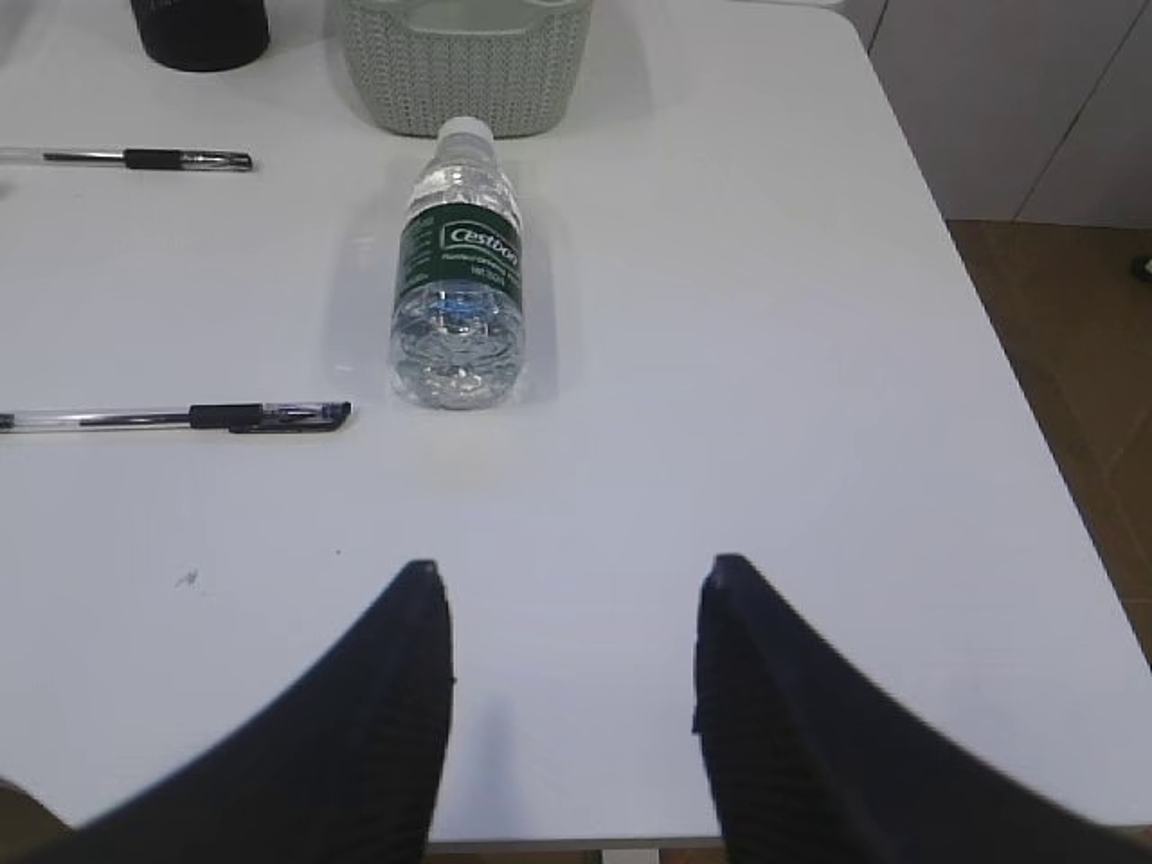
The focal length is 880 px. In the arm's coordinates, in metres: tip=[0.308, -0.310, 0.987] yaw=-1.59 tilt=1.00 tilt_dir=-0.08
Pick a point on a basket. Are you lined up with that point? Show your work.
Basket: at (465, 62)
Where the gripper would land if lowered vertically: (498, 819)
Offset right in the picture ≈ -0.032 m
Offset up in the picture ≈ 0.382 m
Picture right, in the arm's axes = (cos(yaw), sin(yaw)) = (cos(-1.59), sin(-1.59)) = (-0.019, -1.000)
Picture up, in the arm's axes = (-sin(yaw), cos(yaw)) = (1.000, -0.019)
Move = offset right · picture right + offset up · picture up = -0.032 · (-0.019, -1.000) + 0.382 · (1.000, -0.019) = (0.383, 0.025) m
Goal = tip + move = (0.308, -0.310) + (0.383, 0.025) = (0.691, -0.285) m
Distance to move = √(0.383² + 0.025²) = 0.384 m
Lined up (within 0.02 m)? 0.384 ≥ 0.02, so no
